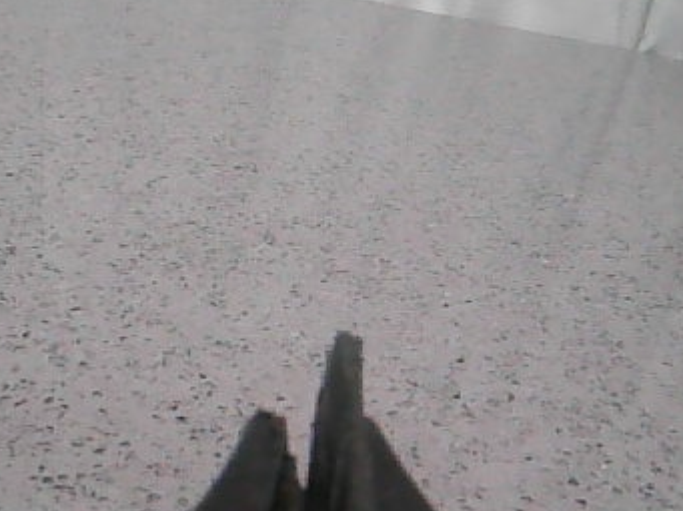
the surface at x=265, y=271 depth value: 317 mm.
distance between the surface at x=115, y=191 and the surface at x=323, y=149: 109 mm.
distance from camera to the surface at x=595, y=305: 339 mm.
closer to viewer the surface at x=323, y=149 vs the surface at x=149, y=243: The surface at x=149, y=243.
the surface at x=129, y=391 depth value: 246 mm.
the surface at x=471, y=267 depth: 349 mm.
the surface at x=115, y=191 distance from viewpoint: 352 mm.
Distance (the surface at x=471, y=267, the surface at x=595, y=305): 44 mm.
